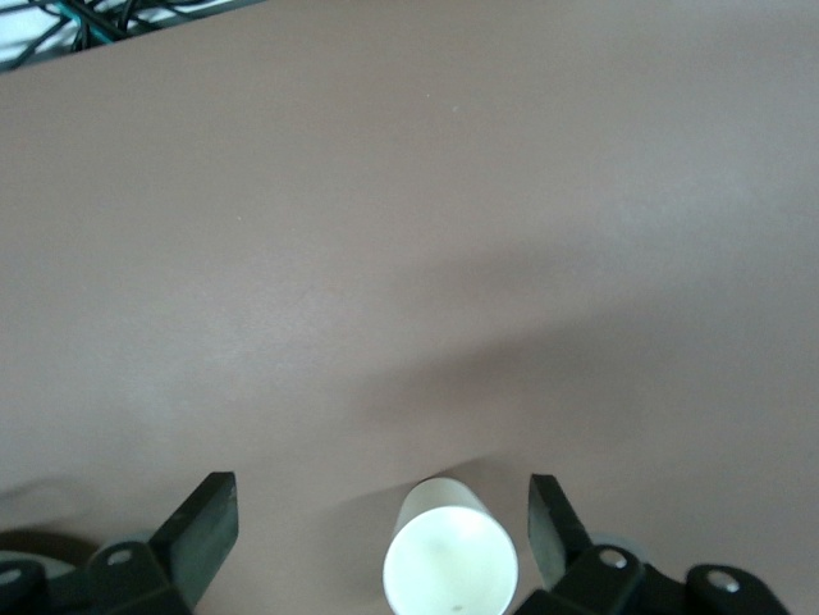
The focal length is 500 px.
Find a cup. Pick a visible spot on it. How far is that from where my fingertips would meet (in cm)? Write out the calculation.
Where the fingertips would meet: at (382, 500), depth ≈ 16.4 cm
Cup: at (451, 563), depth ≈ 31.0 cm
Ahead = object depth − fingertip depth = 31.0 − 16.4 = 14.6 cm
Right of the fingertips ≈ 3.4 cm
Down from the fingertips ≈ 9.4 cm
Distance = √(ahead² + right² + down²) = √(14.6² + 3.4² + 9.4²) = 17.7 cm
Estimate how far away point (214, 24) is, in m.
0.354
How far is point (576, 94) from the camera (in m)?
0.363
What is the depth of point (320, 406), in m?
0.359
